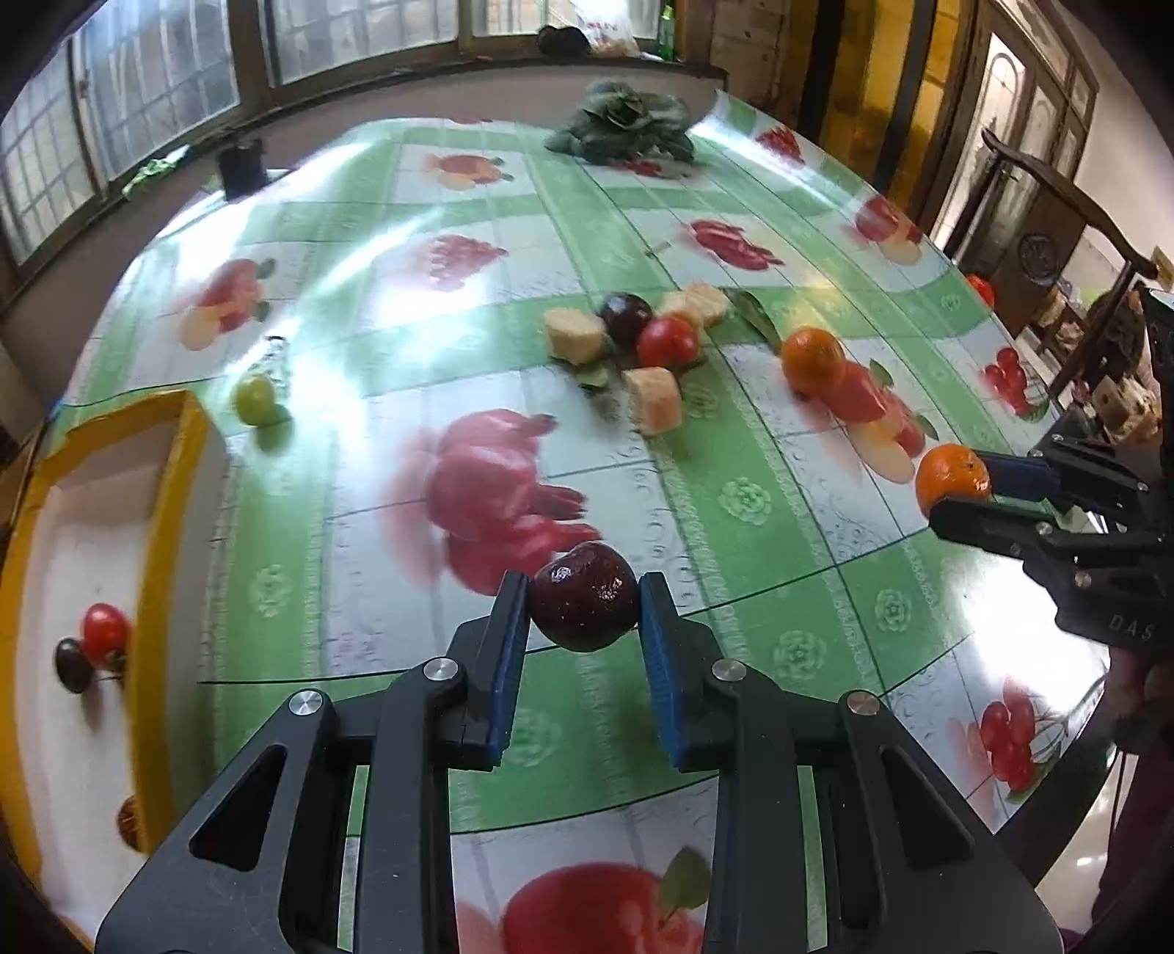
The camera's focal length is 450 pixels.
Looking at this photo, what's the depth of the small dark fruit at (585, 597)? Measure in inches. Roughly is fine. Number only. 4
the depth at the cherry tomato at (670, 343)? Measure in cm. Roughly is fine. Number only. 20
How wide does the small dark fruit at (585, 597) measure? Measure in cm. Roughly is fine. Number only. 3
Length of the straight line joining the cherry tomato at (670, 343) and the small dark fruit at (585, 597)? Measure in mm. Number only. 138
